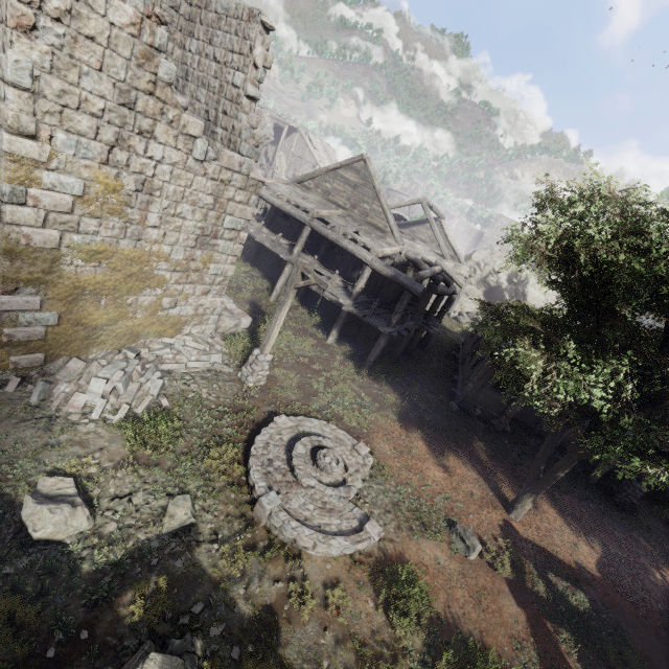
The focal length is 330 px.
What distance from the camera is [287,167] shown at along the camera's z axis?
145ft

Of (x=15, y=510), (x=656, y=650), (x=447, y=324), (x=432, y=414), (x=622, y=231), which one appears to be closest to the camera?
(x=15, y=510)

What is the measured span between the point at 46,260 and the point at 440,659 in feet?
39.4

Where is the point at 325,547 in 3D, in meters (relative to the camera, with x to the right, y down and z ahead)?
(-0.20, 4.70, 7.39)

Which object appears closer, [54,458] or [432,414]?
[54,458]

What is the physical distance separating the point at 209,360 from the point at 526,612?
11695 millimetres

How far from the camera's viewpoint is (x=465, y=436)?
47.4ft

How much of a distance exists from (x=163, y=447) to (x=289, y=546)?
12.5ft

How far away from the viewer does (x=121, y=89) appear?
681cm

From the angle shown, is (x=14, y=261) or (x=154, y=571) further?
(x=14, y=261)

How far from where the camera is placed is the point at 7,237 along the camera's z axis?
6.85 m

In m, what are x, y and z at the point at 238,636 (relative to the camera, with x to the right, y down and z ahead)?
(-1.68, 5.29, 5.87)

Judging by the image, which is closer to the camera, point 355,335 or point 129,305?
point 129,305

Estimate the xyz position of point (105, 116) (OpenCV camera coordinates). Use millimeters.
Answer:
(-4708, -4472, 6863)

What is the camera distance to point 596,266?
25.8ft

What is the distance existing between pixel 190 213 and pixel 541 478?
1345 centimetres

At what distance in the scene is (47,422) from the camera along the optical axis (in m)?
7.84

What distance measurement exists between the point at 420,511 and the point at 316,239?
15.1 meters

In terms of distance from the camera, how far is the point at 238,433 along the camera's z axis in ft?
31.8

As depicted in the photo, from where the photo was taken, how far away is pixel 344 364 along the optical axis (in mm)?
16094

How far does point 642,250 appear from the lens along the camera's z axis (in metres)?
7.69

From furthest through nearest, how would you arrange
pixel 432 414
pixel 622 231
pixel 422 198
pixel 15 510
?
pixel 422 198 > pixel 432 414 > pixel 622 231 > pixel 15 510

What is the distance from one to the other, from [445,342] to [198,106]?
2075 cm
